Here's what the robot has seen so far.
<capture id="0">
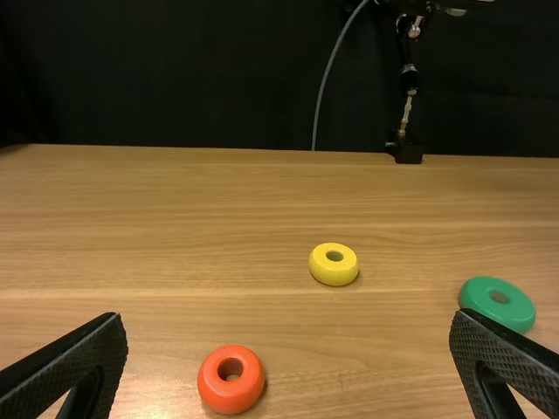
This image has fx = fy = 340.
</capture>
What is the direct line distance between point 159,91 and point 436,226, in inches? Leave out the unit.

21.2

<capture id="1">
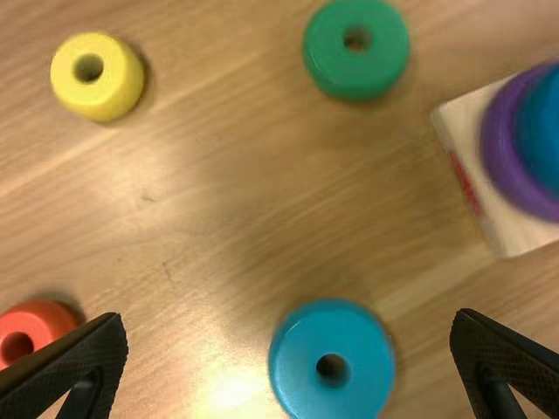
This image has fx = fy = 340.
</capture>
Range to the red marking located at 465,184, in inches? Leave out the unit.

7.1

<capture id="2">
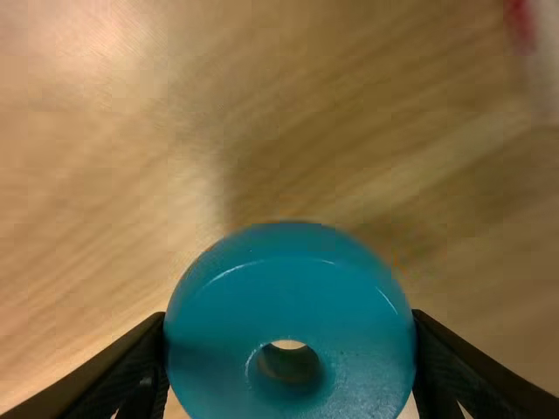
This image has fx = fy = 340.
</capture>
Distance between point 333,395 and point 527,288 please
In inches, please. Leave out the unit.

4.0

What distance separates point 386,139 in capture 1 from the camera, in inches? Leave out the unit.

7.6

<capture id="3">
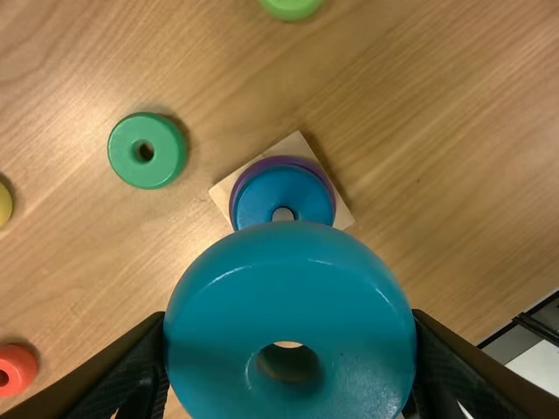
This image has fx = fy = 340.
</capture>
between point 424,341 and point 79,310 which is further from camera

point 79,310

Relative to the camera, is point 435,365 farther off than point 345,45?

No.

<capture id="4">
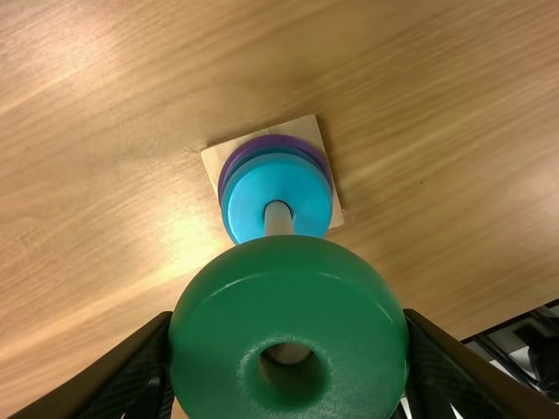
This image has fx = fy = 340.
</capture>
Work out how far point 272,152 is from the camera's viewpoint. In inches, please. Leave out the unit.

7.7

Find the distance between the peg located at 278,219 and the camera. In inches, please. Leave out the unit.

6.2

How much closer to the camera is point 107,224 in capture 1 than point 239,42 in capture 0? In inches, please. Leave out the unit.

16.5

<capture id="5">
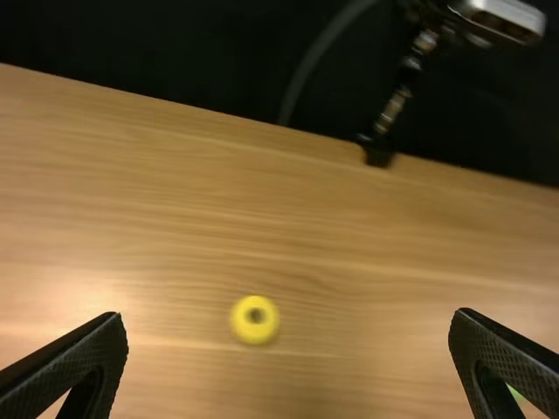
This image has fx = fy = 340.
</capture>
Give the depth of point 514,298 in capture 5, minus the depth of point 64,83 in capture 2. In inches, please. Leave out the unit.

14.0

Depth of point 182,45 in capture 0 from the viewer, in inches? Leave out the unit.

23.9

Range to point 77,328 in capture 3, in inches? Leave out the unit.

11.9

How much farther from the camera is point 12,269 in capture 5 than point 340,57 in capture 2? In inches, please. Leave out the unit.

8.1

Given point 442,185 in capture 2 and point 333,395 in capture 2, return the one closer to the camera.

point 333,395 in capture 2

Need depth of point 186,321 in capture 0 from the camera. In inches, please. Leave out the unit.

10.8

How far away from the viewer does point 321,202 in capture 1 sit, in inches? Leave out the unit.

7.5

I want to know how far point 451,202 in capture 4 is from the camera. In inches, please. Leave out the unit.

10.9

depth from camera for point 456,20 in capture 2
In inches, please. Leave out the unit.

4.2

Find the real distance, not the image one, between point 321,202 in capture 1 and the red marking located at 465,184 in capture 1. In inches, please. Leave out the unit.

3.0

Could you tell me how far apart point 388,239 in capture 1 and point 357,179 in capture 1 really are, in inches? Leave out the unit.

1.5

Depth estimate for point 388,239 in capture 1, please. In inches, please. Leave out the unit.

7.3

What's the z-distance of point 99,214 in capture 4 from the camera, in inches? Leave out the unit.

10.4

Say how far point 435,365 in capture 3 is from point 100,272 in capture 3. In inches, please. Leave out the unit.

11.7

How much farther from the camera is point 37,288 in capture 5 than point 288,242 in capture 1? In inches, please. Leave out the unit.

4.9

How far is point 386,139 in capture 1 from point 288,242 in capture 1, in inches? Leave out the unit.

3.1

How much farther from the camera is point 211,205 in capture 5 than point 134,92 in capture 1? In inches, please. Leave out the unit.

9.2

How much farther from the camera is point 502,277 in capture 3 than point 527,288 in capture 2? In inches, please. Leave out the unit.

6.5

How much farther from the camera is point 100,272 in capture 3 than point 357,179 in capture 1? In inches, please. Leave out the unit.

4.0

